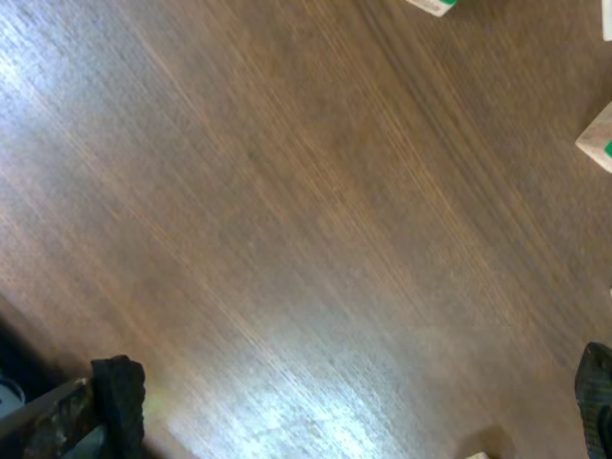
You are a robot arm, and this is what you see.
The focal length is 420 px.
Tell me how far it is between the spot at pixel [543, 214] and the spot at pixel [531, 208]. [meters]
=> 0.009 meters
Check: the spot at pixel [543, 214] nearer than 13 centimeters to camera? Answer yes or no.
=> no
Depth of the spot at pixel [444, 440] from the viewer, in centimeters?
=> 30.4 centimeters
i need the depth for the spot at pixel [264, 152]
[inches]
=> 10.0 inches
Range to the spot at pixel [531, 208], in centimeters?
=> 24.2 centimeters
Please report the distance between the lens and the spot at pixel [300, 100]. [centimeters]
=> 24.1 centimeters
